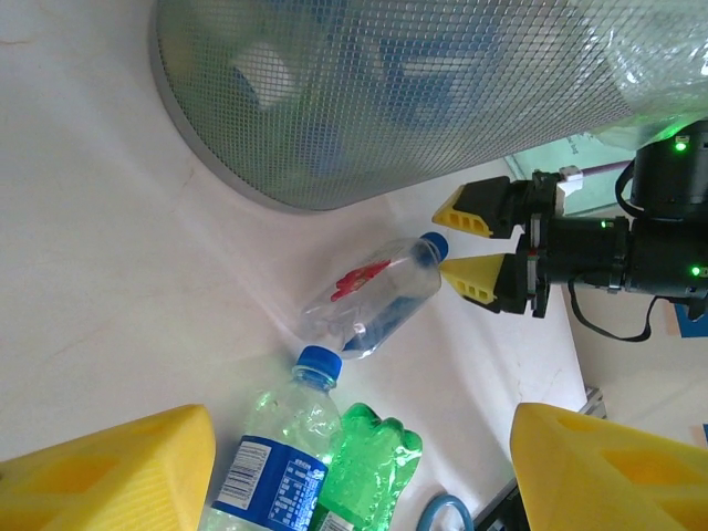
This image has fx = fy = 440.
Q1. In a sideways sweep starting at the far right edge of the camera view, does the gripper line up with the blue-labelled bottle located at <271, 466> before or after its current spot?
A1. After

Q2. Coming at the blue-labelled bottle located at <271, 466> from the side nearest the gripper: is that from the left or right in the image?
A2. Right

